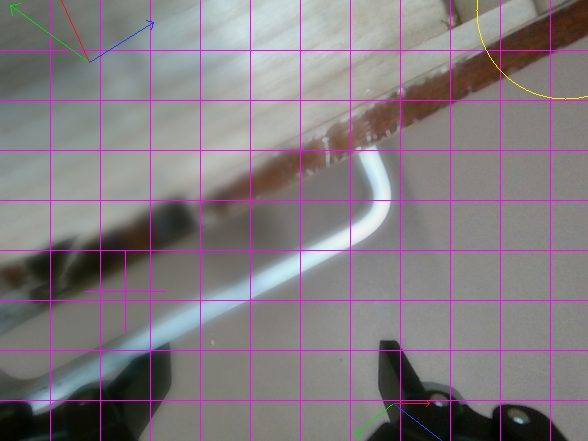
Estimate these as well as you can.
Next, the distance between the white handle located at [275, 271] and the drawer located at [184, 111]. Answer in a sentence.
A straight line from the white handle located at [275, 271] to the drawer located at [184, 111] would be 75 mm long.
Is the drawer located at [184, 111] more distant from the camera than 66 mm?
Yes
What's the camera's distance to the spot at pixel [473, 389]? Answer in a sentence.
The spot at pixel [473, 389] has a depth from the camera of 311 mm.
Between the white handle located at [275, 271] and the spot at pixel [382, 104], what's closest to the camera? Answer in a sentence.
From the camera's viewpoint, the closer of the white handle located at [275, 271] and the spot at pixel [382, 104] is the spot at pixel [382, 104].
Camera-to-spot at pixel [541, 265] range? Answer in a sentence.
Relative to the camera, the spot at pixel [541, 265] sits at a depth of 306 mm.
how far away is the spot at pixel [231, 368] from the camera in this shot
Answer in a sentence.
The distance from the camera to the spot at pixel [231, 368] comes out to 282 mm.
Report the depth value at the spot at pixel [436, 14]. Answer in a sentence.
From the lens, the spot at pixel [436, 14] is about 153 mm away.
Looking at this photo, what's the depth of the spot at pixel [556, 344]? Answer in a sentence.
From the lens, the spot at pixel [556, 344] is about 316 mm away.
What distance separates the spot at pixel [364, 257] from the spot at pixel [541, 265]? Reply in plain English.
Straight-line distance, the spot at pixel [364, 257] to the spot at pixel [541, 265]: 160 mm.
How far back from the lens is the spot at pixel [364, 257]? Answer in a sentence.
Seen from the camera, the spot at pixel [364, 257] lies at a depth of 286 mm.
